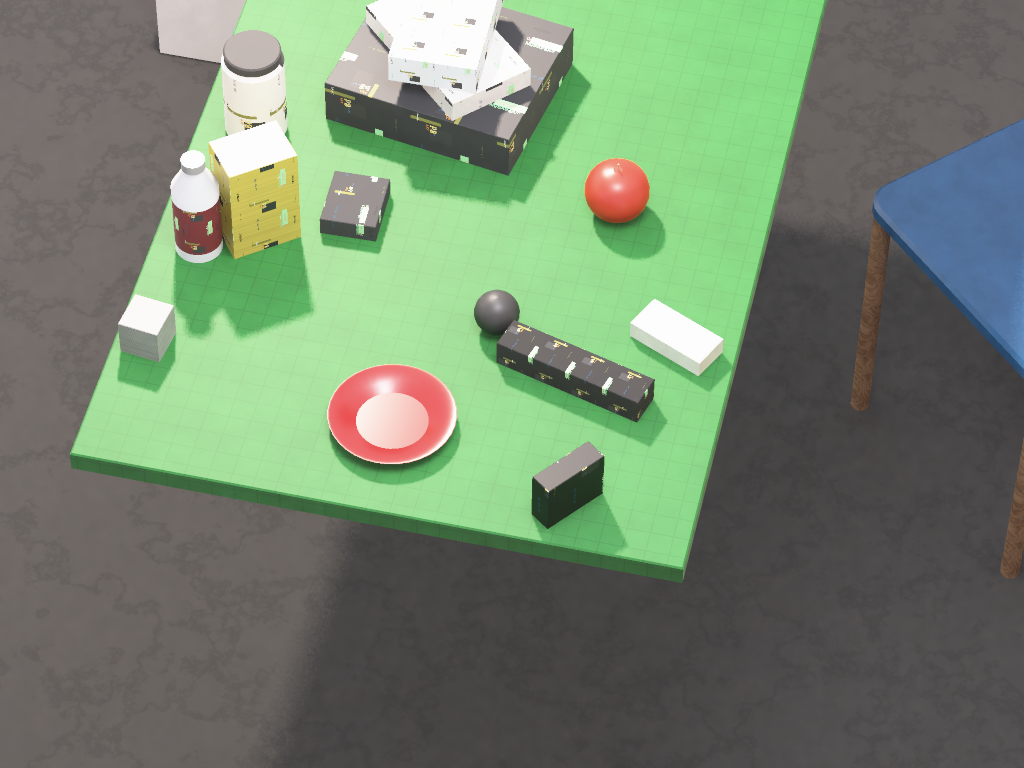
Tell me the distance between the camera and the block at pixel x=147, y=328. Roughly is fine. Answer in a sentence.

From where the picture was taken, the block at pixel x=147, y=328 is about 15 feet away.

How far is it from the point at x=955, y=475 over to the block at pixel x=147, y=328? Roughly is fine. Answer in a sentence.

The distance from the point at x=955, y=475 to the block at pixel x=147, y=328 is 5 feet.

Camera distance of the box at pixel x=257, y=188? Roughly is fine. Answer in a sentence.

The image puts the box at pixel x=257, y=188 at a depth of 16 feet.

Calculate the distance from the point at x=51, y=40 to the box at pixel x=257, y=188. Roughly is fine. Answer in a sentence.

The vector from the point at x=51, y=40 to the box at pixel x=257, y=188 has a length of 6 feet.

distance camera the point at x=169, y=162
Roughly is fine. Answer in a sentence.

Relative to the camera, the point at x=169, y=162 sits at a depth of 20 feet.

Looking at this photo, what's the depth of the point at x=836, y=443? Roughly is fine. Answer in a sentence.

The distance from the camera to the point at x=836, y=443 is 19 feet.

is the camera less than 9 feet away from the point at x=51, y=40
Return a boolean.

false

Between the point at x=169, y=162 and the point at x=341, y=206, what's the distance? Roughly is fine. Answer in a sentence.

The real-world distance between the point at x=169, y=162 and the point at x=341, y=206 is approximately 5 feet.

